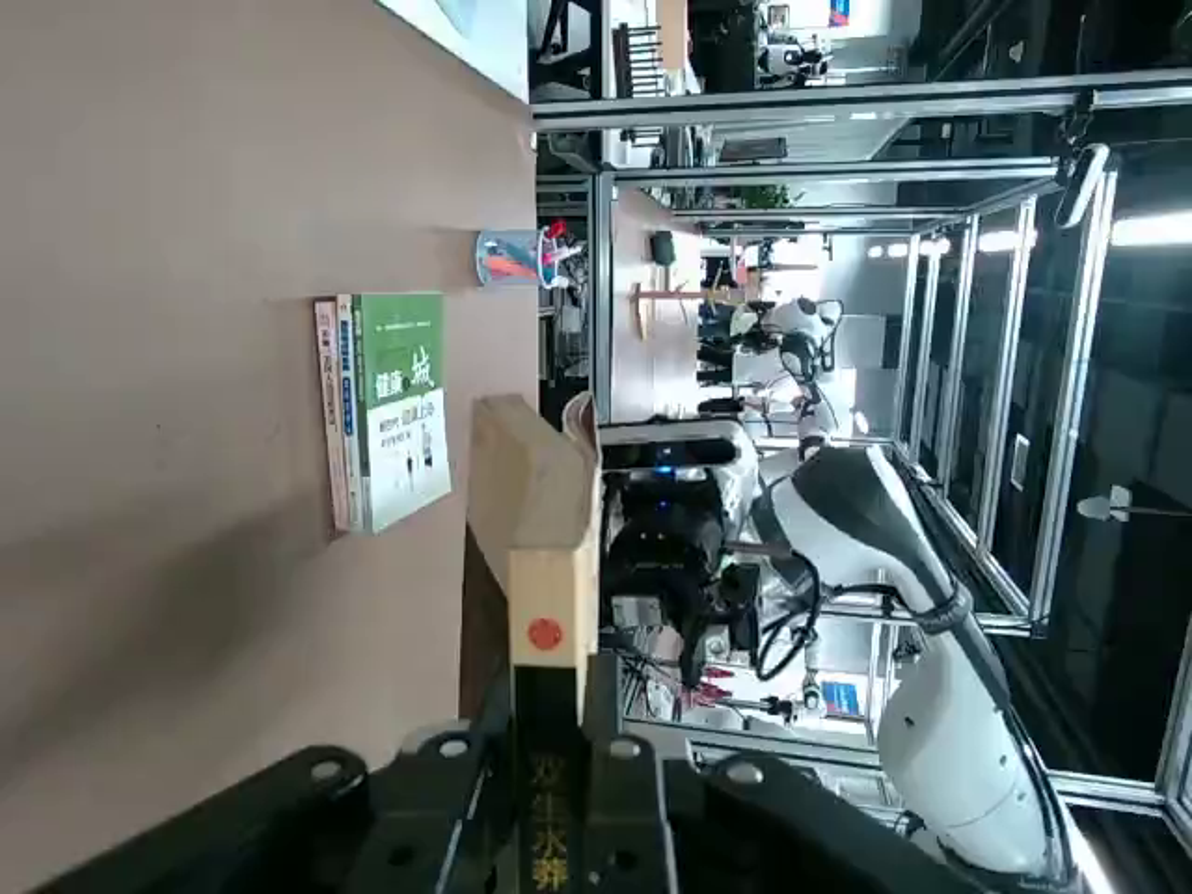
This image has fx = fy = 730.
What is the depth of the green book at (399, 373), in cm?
77.7
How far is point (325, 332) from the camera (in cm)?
68.2
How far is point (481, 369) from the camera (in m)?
1.084
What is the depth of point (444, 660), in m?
1.002
